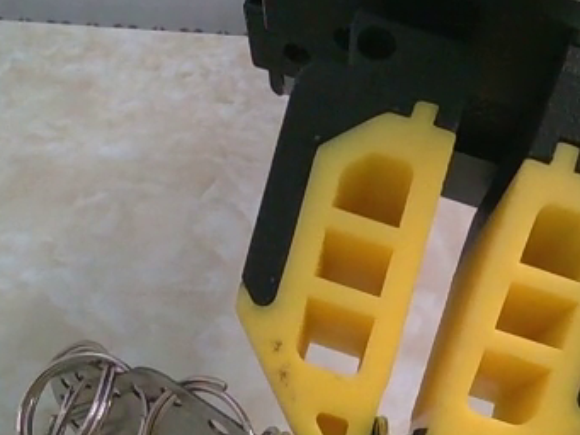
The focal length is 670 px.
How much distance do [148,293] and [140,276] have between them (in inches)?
0.53

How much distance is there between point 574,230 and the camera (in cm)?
10.1

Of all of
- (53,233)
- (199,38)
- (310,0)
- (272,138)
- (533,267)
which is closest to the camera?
(533,267)

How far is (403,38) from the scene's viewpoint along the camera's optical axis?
110 millimetres

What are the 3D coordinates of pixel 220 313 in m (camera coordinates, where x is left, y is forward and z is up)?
(0.031, 0.309, -0.044)

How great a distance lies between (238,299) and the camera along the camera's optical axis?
106 millimetres

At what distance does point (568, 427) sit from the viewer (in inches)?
3.81

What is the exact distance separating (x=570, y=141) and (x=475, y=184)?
1.75 inches

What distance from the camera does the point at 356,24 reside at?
113 millimetres

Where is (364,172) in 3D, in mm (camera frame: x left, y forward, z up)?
(-12, 108, 7)

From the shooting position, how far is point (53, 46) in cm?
53.6

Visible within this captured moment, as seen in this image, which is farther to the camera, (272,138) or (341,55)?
(272,138)

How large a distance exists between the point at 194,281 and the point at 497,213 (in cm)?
23.6

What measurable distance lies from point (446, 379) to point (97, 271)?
25.8cm

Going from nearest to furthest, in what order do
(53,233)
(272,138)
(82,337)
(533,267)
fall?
(533,267) < (82,337) < (53,233) < (272,138)

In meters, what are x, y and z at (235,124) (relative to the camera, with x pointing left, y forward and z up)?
(0.034, 0.449, 0.060)

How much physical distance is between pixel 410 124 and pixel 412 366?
0.648 feet

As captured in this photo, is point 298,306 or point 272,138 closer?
point 298,306

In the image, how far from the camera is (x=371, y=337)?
10.2 centimetres

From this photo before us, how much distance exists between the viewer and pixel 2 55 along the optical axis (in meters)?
0.521

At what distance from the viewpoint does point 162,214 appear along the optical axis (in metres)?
0.368

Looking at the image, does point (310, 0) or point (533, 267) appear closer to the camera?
point (533, 267)

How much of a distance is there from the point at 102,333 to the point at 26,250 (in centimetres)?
7.3
